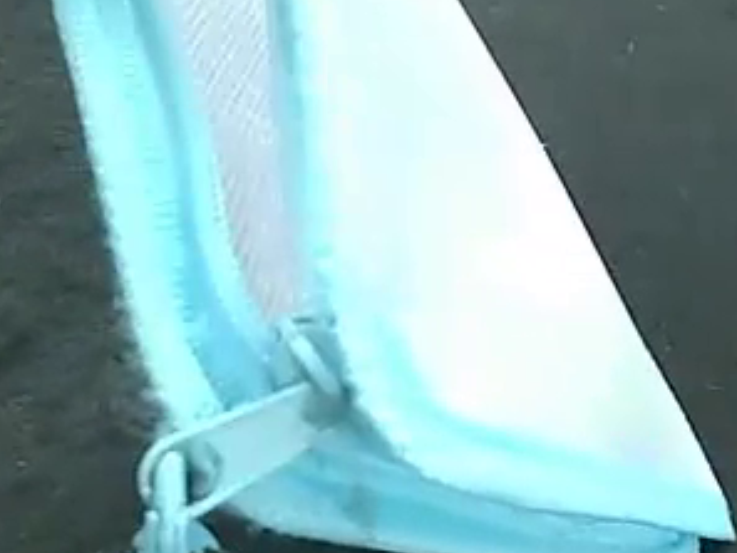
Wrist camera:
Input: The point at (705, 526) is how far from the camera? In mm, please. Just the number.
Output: 262
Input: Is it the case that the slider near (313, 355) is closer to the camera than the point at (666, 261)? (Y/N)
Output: Y
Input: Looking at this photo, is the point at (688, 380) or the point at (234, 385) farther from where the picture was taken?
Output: point at (688, 380)
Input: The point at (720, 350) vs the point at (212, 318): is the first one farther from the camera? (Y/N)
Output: Y
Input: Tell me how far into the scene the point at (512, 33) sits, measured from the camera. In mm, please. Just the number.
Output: 404
